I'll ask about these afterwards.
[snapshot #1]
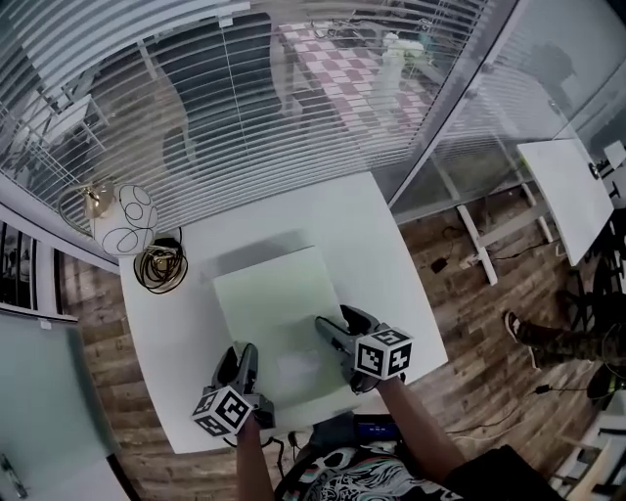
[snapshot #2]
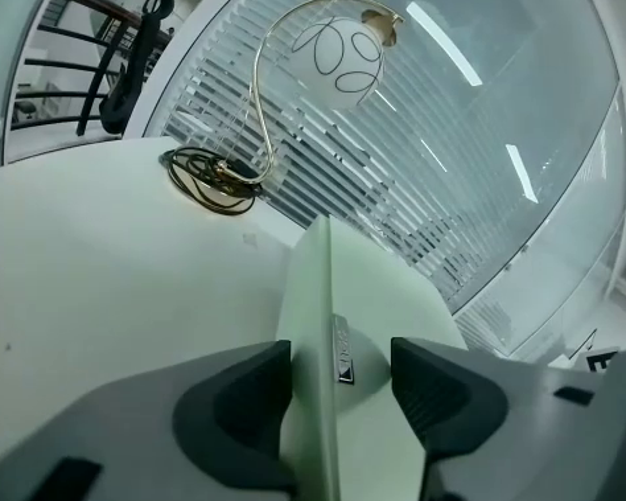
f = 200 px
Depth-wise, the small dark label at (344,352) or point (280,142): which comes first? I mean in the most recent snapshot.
the small dark label at (344,352)
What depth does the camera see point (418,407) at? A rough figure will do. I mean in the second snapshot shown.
around 62 mm
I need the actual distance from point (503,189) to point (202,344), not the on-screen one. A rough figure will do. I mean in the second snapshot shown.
around 705 mm
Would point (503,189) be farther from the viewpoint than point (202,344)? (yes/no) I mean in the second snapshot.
yes
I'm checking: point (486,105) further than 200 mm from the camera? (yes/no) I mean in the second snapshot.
yes
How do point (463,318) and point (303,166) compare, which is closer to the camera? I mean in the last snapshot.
point (303,166)
